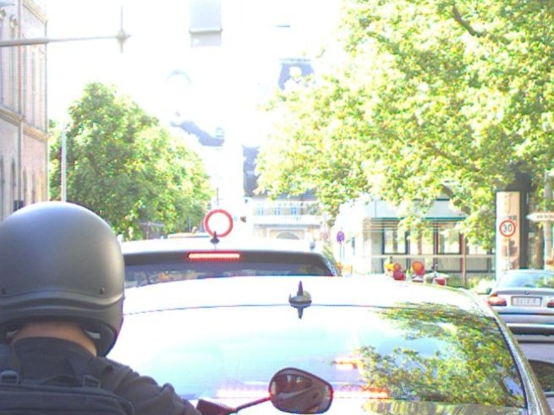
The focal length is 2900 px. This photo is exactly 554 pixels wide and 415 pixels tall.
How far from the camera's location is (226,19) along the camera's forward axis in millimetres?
52127

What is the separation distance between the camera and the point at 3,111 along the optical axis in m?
79.4

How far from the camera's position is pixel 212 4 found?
5188cm

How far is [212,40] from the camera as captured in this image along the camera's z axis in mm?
51921

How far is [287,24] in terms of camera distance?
51913 mm

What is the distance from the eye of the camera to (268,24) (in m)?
51.9

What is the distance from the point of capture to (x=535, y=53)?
71160 mm

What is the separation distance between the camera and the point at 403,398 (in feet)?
28.0

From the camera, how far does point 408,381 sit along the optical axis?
8.73 meters
